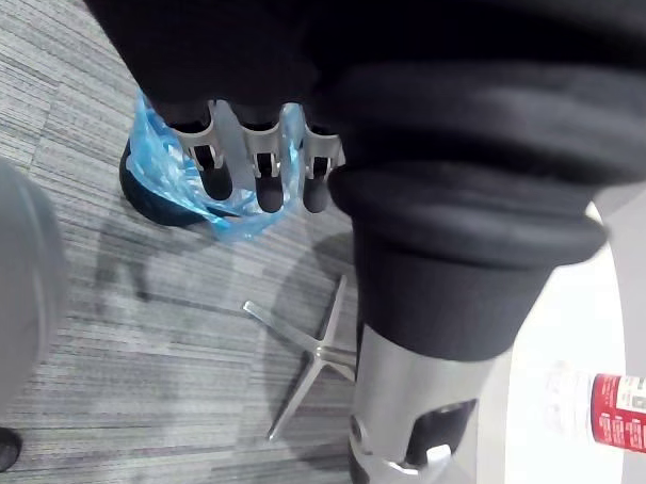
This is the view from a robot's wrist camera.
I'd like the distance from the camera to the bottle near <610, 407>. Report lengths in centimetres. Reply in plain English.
The z-distance from the camera to the bottle near <610, 407> is 25.5 centimetres.
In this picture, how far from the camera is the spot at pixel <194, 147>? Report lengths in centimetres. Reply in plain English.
The z-distance from the camera to the spot at pixel <194, 147> is 13.5 centimetres.
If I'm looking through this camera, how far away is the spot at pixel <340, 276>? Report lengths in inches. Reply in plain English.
Relative to the camera, the spot at pixel <340, 276> sits at a depth of 34.4 inches.
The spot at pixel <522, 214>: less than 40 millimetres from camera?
no
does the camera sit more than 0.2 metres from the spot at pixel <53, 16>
yes
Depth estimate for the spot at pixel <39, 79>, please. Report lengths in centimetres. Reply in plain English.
The camera sees the spot at pixel <39, 79> at a depth of 47.5 centimetres.
